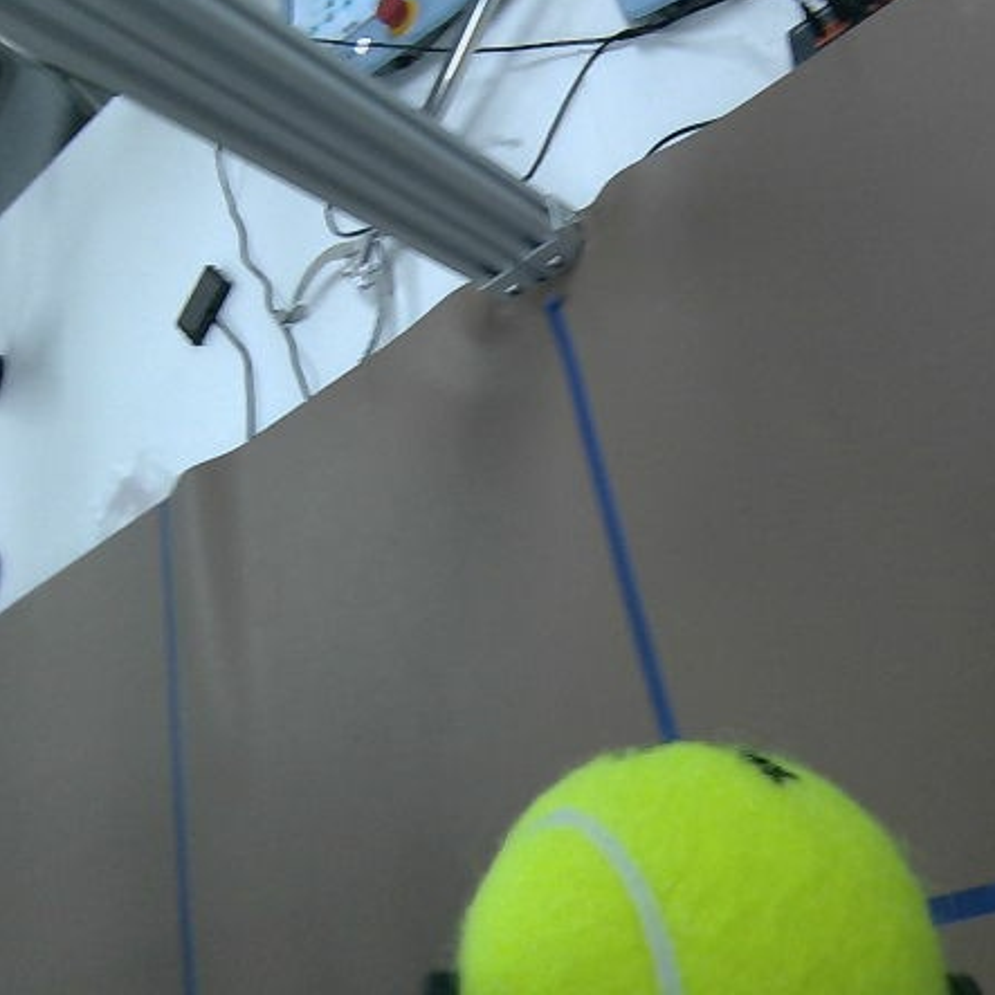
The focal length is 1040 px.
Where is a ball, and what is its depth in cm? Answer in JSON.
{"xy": [681, 870], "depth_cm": 12.8}
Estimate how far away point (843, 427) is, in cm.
48.2
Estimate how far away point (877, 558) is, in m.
0.455
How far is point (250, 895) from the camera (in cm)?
65.4
